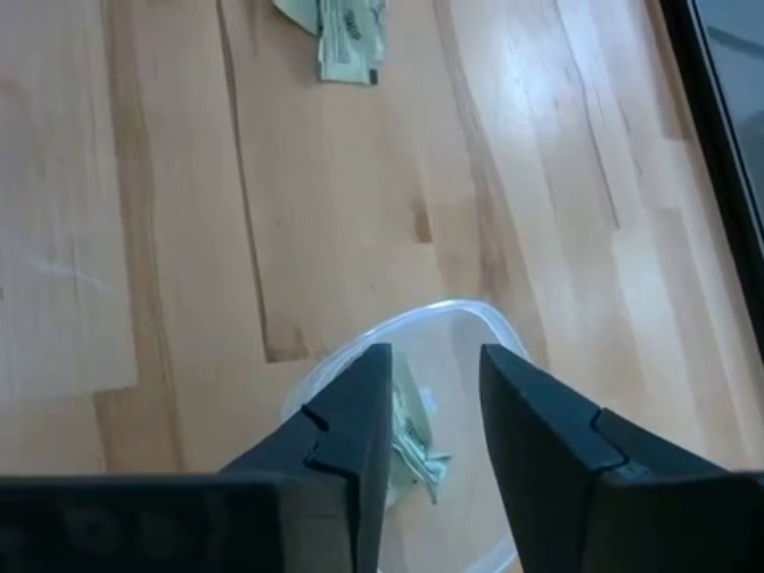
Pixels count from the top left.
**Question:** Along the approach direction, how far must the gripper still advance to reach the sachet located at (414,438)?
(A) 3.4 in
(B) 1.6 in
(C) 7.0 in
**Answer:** (A)

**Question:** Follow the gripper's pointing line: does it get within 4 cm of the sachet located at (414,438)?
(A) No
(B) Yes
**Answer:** (A)

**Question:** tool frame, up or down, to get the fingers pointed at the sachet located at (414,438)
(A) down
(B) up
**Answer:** (A)

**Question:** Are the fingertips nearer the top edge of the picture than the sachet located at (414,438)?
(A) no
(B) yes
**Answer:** (B)

